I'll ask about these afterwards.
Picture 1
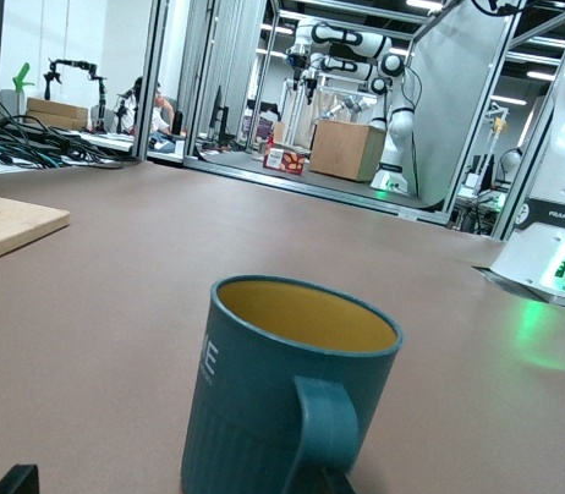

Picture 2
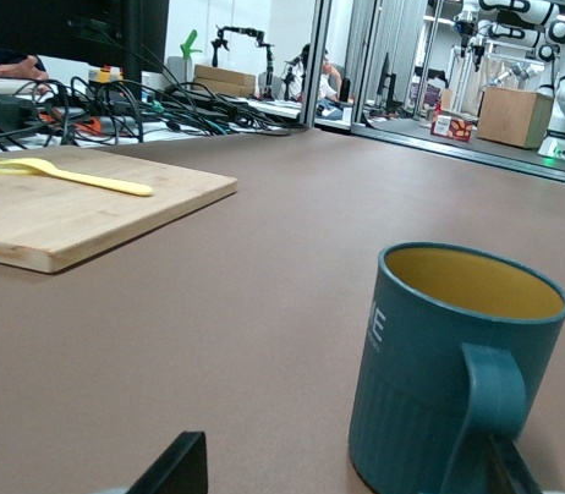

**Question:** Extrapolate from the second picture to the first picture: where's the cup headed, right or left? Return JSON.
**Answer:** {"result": "left"}

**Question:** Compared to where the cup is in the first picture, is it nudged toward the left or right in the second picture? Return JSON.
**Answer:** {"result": "right"}

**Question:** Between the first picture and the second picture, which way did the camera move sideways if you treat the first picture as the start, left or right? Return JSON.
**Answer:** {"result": "left"}

